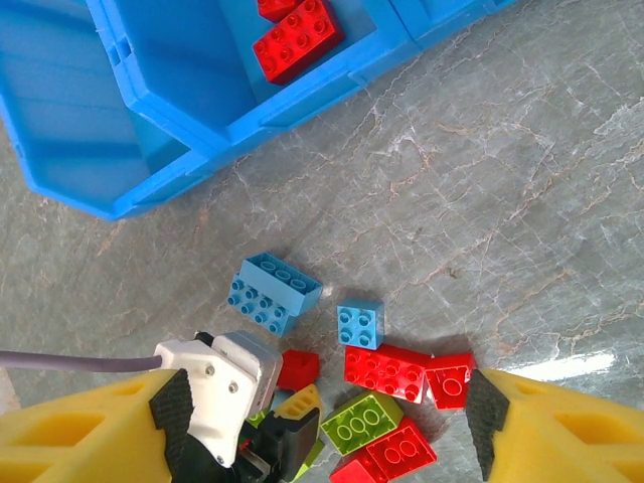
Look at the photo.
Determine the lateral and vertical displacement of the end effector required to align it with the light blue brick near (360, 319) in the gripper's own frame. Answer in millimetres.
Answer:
It's 26 millimetres to the right and 115 millimetres down in the gripper's frame.
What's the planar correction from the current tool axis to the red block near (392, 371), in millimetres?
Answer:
The alignment correction needed for the red block near (392, 371) in the end effector's frame is 50 millimetres to the right and 149 millimetres down.
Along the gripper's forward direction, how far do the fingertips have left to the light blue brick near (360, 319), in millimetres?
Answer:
Still 175 millimetres.
